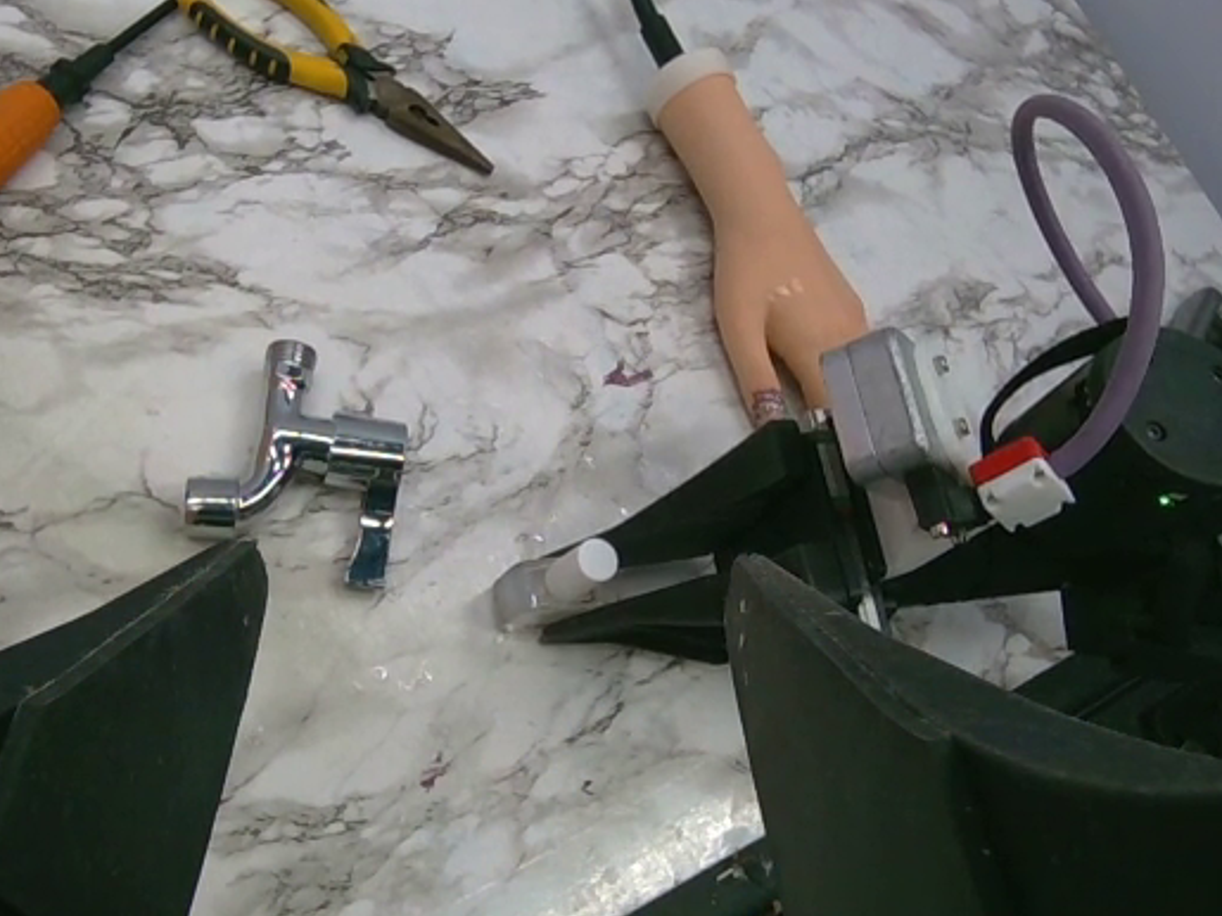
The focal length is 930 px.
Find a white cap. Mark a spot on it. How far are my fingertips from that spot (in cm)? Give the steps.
Where the fingertips would meet: at (486, 579), depth: about 14.9 cm
White cap: at (679, 72), depth: about 48.4 cm
Ahead = object depth - fingertip depth = 48.4 - 14.9 = 33.5 cm
Right of the fingertips: about 8.7 cm
Down from the fingertips: about -22.3 cm
Straight-line distance = sqrt(ahead^2 + right^2 + down^2) = sqrt(33.5^2 + 8.7^2 + (-22.3)^2) = 41.2 cm
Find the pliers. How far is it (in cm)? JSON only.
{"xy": [354, 77], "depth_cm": 43.9}
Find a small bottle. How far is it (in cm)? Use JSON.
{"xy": [537, 592], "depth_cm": 35.2}
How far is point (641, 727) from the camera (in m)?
0.379
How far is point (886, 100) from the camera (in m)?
0.613
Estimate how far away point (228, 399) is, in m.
0.369
